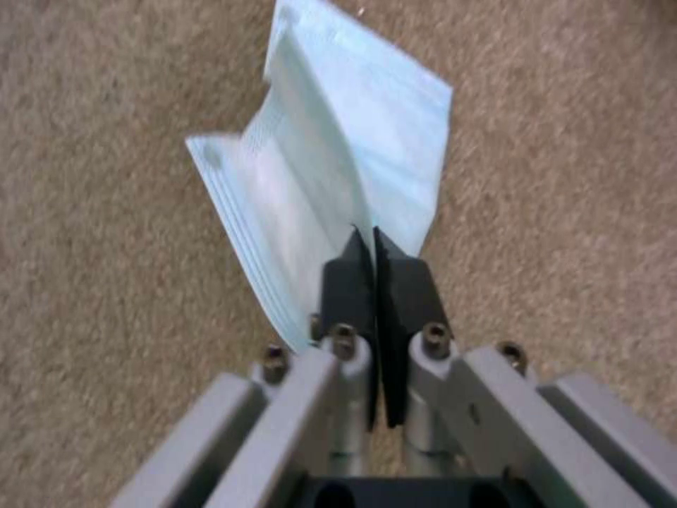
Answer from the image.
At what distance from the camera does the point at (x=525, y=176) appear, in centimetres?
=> 16.9 centimeters
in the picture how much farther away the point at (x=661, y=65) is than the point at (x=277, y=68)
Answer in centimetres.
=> 3.7 centimeters
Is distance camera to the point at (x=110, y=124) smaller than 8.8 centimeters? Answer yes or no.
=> no
